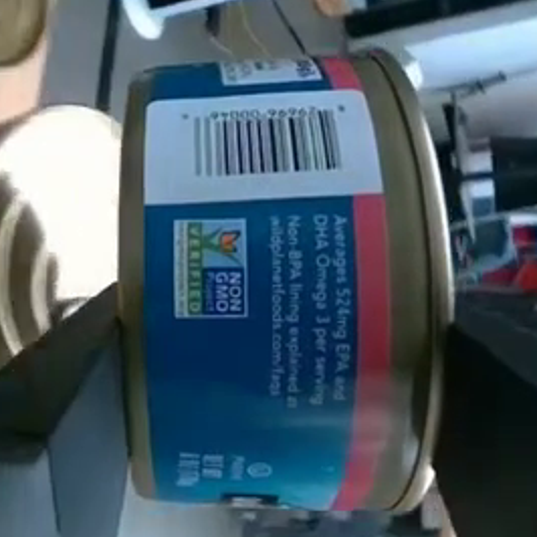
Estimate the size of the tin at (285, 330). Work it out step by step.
Actual span ≈ 6.7 cm
Endpoints: (285, 61), (285, 505)
Span in the image = 505 - 61 = 444 px
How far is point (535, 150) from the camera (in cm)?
310.6
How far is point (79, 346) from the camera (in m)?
0.080
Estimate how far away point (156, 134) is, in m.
0.094
